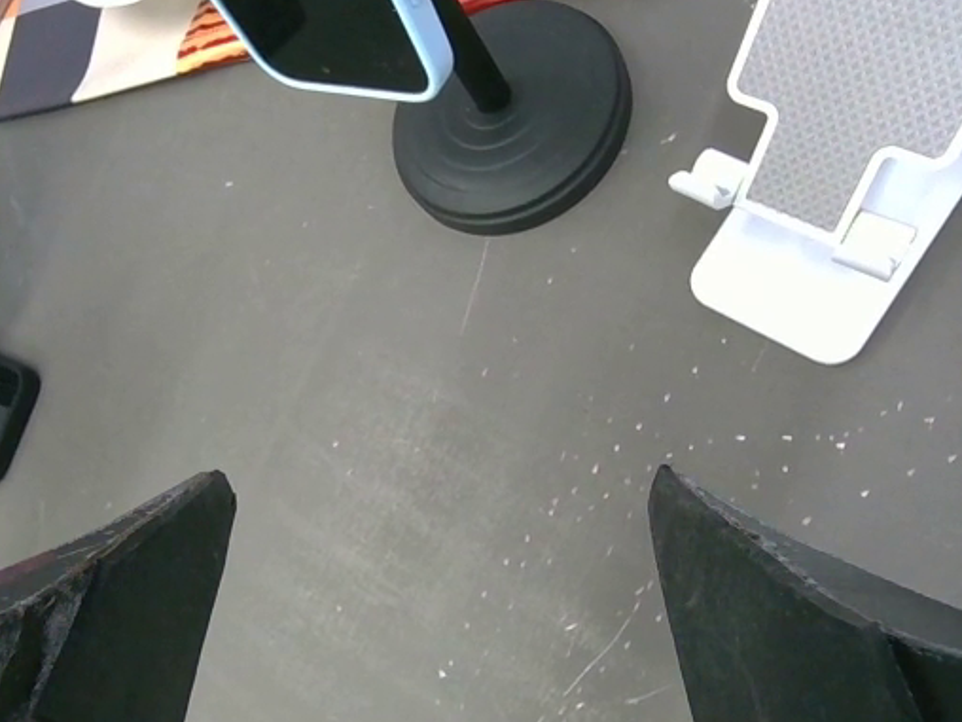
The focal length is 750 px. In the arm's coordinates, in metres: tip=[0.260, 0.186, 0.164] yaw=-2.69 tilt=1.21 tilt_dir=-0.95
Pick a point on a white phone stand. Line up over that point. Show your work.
White phone stand: pixel (887, 31)
Spot straight below the gripper: (605, 550)
Gap right in the picture ≈ 0.103 m
Gap up in the picture ≈ 0.119 m
Picture right, in the arm's axes = (cos(yaw), sin(yaw)) = (cos(-2.69), sin(-2.69)) = (-0.900, -0.436)
Picture up, in the arm's axes = (-sin(yaw), cos(yaw)) = (0.436, -0.900)
Move = gap right × picture right + gap up × picture up = 0.103 × (-0.900, -0.436) + 0.119 × (0.436, -0.900) = (-0.041, -0.152) m
Target = tip + move = (0.260, 0.186) + (-0.041, -0.152) = (0.219, 0.034) m
Distance to move = √((-0.041)² + (-0.152)²) = 0.157 m
Lined up to begin with (within 0.02 m)? 0.157 ≥ 0.02, so no
